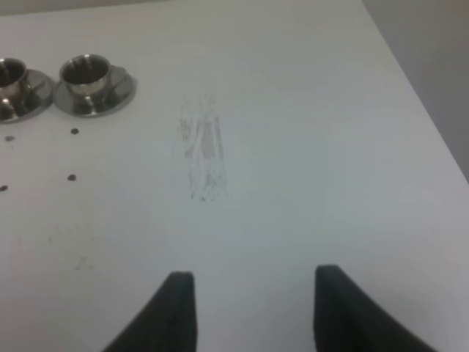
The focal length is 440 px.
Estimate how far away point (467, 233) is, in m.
0.410
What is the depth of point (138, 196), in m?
0.442
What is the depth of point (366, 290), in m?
0.375
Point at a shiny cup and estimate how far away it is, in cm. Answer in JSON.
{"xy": [85, 73], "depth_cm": 53.3}
